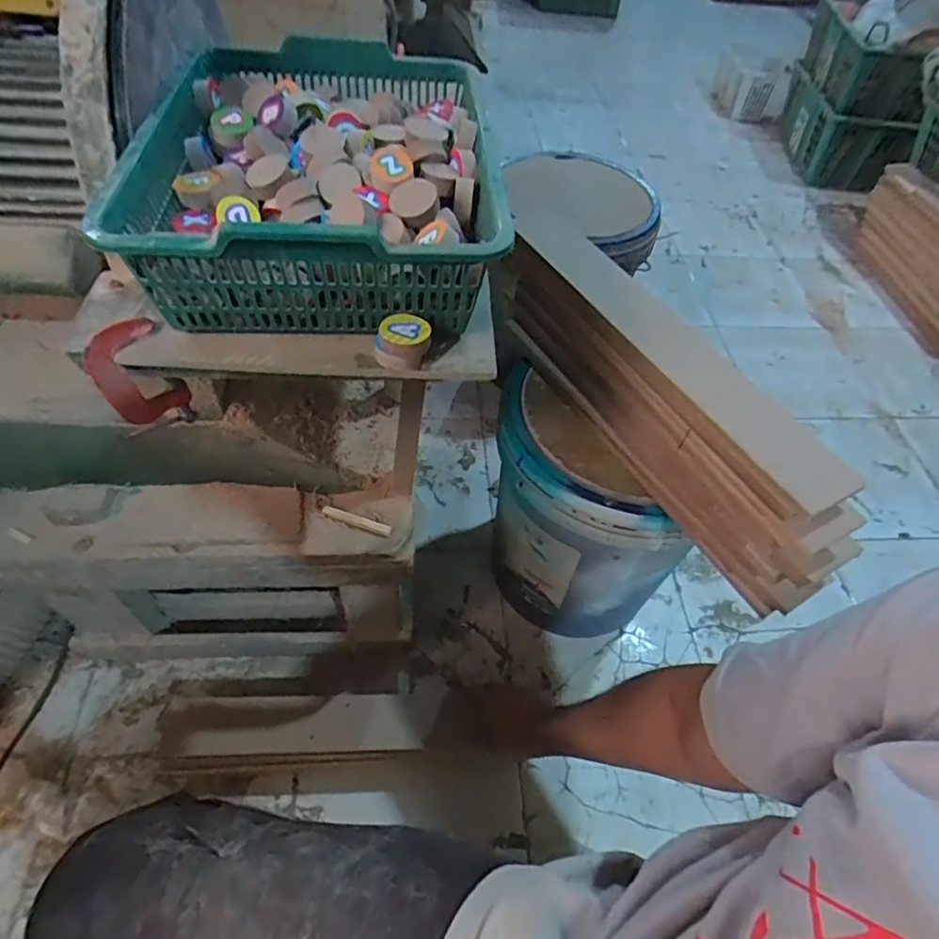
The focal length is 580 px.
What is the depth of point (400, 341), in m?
0.353
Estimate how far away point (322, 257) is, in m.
0.378
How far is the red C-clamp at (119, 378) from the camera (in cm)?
38.9
